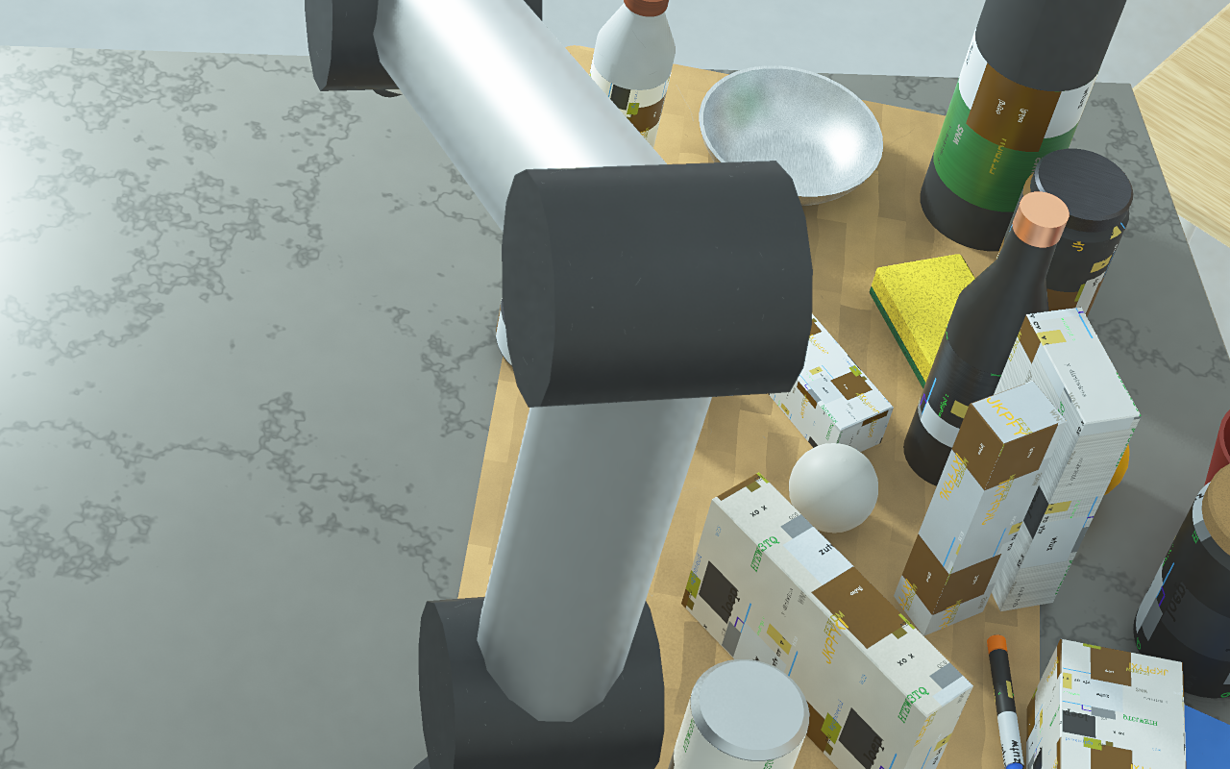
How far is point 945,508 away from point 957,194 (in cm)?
34.8

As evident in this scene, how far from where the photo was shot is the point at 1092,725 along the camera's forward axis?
1512 mm

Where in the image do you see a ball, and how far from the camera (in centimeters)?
(833,487), 163.1 centimeters

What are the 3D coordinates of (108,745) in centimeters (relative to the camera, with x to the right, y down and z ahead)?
(-28.8, 20.5, 148.9)

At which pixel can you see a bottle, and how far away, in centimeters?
(984, 332), 160.8 centimeters

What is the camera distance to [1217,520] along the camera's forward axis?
5.058 feet

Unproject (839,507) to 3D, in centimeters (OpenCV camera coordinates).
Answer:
(14.0, 7.6, 163.4)

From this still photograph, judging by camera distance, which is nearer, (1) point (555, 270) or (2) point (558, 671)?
(1) point (555, 270)

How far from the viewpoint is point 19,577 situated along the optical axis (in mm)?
1555

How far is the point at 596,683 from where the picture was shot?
1.283 metres

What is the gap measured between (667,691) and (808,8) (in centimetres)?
194.3

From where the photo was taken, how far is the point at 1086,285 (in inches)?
69.44

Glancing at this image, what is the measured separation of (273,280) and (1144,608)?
606 mm

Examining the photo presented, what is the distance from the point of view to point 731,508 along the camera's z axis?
153.5cm

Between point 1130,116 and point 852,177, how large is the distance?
0.259 m

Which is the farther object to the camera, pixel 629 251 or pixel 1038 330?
pixel 1038 330

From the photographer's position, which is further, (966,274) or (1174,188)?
(1174,188)

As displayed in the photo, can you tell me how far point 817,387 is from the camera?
5.581 ft

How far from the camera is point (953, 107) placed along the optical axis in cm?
181.6
